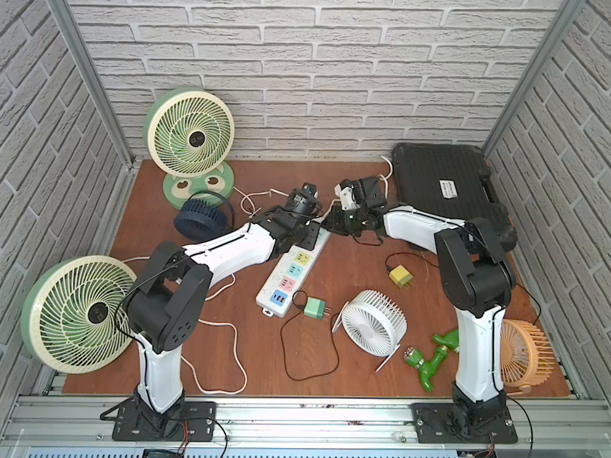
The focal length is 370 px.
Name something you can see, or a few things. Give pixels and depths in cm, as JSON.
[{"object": "white desk fan", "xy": [373, 323], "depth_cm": 76.7}, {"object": "green fan at back", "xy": [189, 131], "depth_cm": 93.0}]
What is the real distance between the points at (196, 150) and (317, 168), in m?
0.42
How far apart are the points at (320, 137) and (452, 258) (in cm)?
70.9
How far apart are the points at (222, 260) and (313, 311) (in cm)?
40.9
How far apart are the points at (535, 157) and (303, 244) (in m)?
0.69
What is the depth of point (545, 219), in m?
0.96
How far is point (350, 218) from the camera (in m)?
0.90
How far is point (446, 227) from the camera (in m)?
0.62
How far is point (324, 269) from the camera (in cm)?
97.9
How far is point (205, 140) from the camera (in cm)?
96.3
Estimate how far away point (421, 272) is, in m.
0.97
